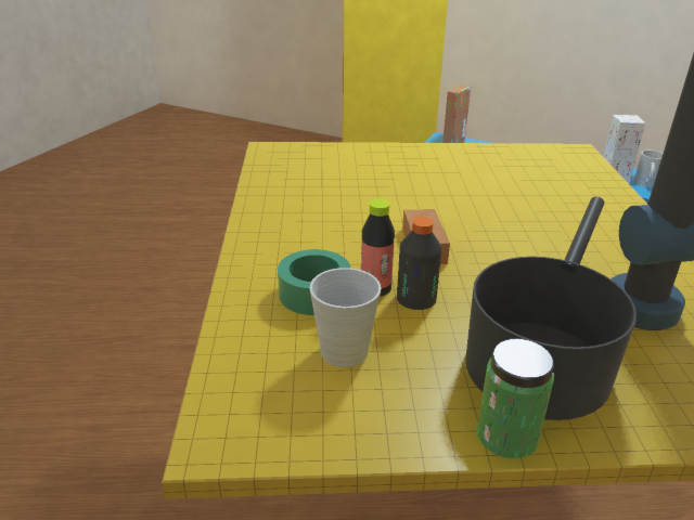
The distance from the point at (607,267) to the cup located at (345,323) is 0.528 m.
When the jar located at (515,398) and the cup located at (345,323) are compared by distance to the camera, the closer is the jar.
Relative to the camera, the bottle located at (419,267) sits at a depth of 0.931 m.
Along the camera's viewing axis, the point at (607,267) is 1.082 m out.
Measured from the camera, the point at (68,403) is 2.076 m away.
The distance between the lens and the point at (556,326) is 0.928 m.
The point at (605,258) sits 1.106 m from the camera.
The range from the camera to the point at (411,65) is 2.763 m.
